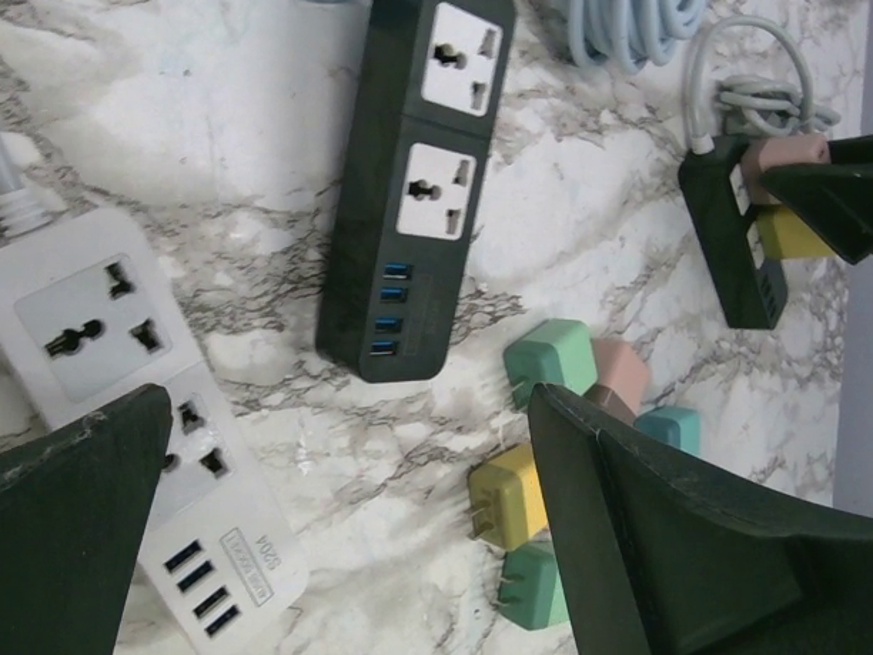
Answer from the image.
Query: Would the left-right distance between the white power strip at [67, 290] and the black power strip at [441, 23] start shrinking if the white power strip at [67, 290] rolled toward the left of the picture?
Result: No.
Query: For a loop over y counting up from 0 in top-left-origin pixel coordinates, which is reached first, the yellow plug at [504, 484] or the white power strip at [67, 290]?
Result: The white power strip.
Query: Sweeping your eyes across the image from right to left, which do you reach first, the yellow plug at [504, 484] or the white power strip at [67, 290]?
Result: The yellow plug.
